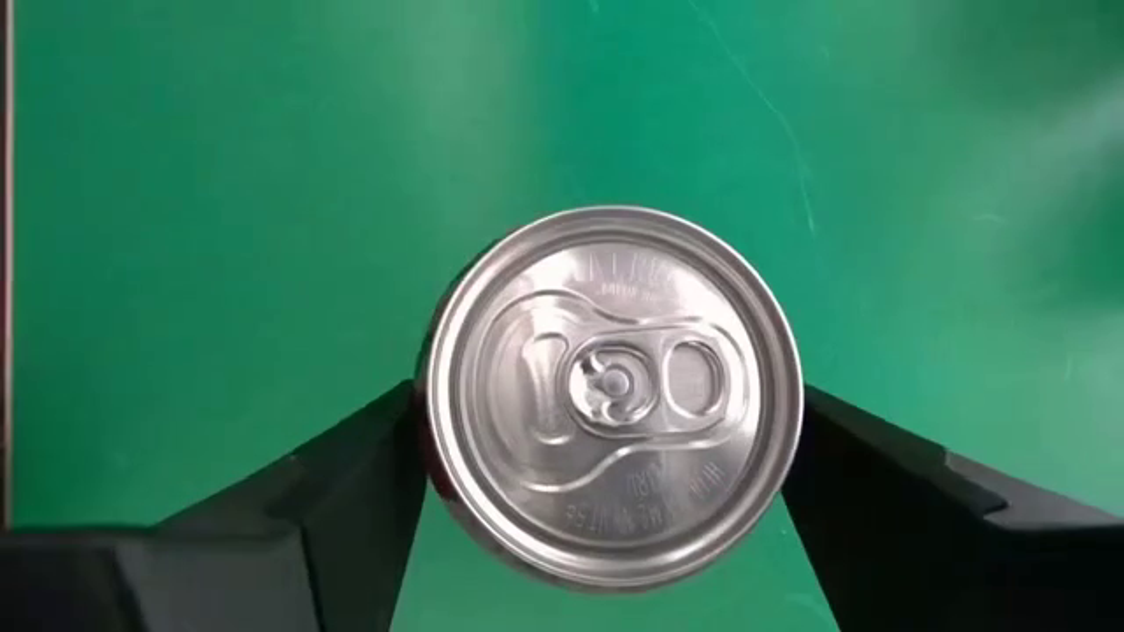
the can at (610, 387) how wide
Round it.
About 6 cm across.
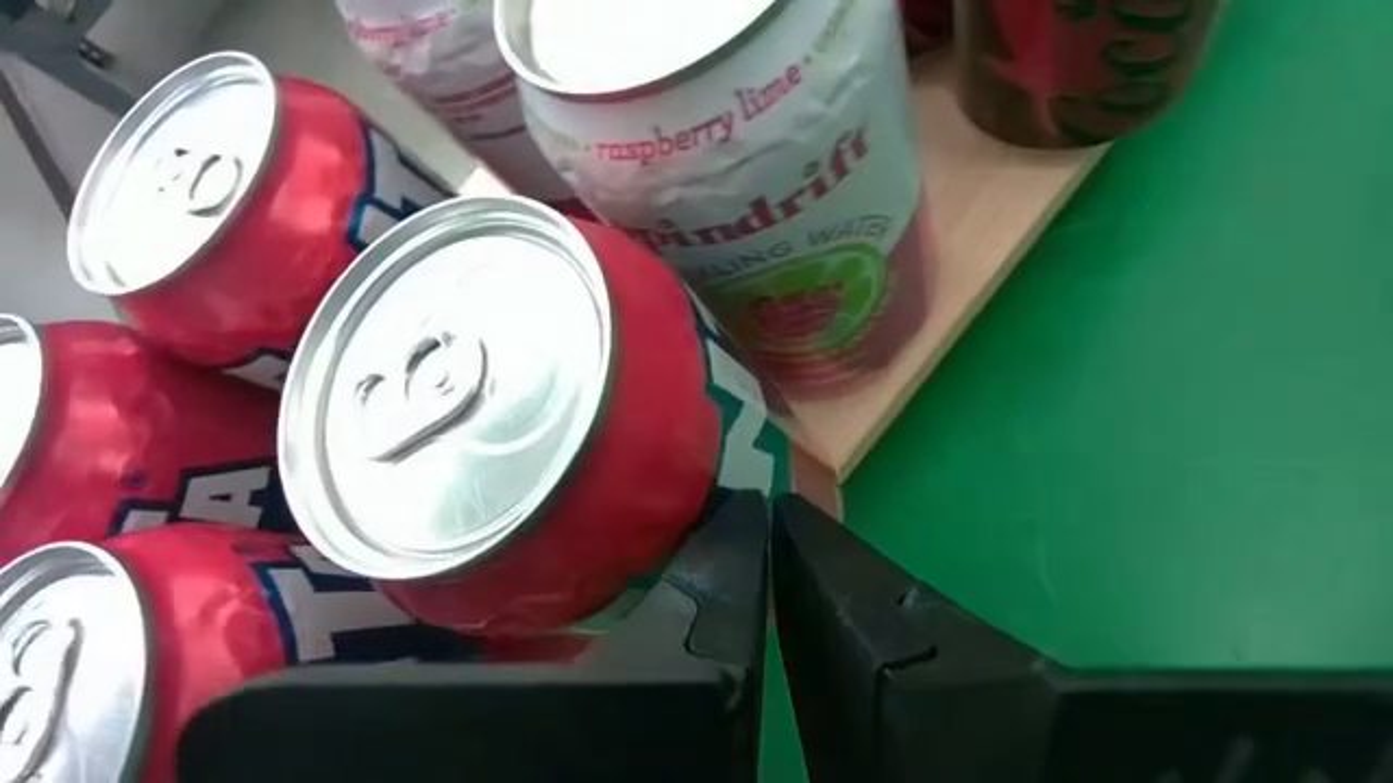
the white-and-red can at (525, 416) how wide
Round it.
About 6 cm across.
